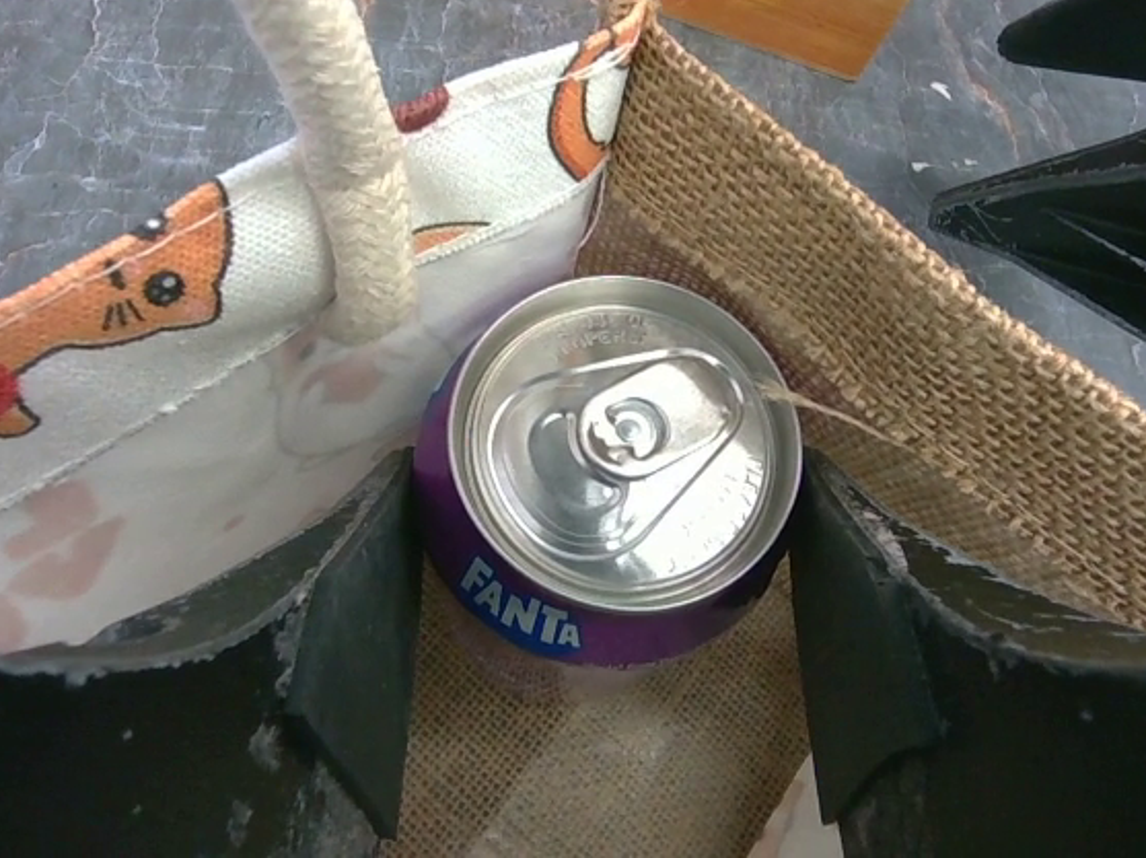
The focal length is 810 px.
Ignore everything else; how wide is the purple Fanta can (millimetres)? About 60 millimetres.
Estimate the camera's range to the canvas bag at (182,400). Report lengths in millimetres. About 98 millimetres.
